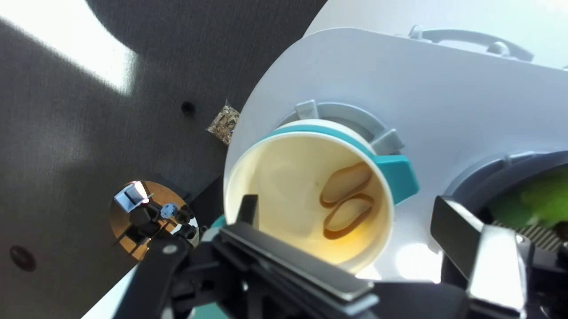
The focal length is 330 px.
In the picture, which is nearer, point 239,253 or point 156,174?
point 239,253

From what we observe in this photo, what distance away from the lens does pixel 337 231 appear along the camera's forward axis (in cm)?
29.5

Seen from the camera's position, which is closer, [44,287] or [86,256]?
[86,256]

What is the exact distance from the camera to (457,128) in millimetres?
269

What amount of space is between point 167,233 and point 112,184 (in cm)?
69.1

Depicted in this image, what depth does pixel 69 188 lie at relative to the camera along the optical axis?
6.641ft

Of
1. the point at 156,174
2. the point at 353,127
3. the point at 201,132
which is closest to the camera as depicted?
the point at 353,127

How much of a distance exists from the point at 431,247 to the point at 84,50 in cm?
191.4

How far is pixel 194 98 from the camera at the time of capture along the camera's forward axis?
1.625 meters

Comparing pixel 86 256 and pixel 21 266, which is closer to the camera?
pixel 86 256

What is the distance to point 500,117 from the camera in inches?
10.20

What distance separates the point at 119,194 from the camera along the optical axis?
4.699 feet

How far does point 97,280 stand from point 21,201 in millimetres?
728

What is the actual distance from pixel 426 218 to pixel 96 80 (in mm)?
1874

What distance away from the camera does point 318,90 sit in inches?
11.21

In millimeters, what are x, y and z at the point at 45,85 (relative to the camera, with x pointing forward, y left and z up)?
(1805, 1330, 421)

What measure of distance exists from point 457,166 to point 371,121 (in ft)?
0.282

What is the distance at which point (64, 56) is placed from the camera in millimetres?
1713

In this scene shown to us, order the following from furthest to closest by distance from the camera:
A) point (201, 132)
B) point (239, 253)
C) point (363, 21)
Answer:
point (201, 132) > point (363, 21) > point (239, 253)

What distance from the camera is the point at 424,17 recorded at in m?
0.636

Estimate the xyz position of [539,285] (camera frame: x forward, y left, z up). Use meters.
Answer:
(0.111, -0.086, -0.042)

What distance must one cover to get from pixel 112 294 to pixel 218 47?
4.020 ft

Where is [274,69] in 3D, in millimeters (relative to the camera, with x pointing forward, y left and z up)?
(290, 10, 82)
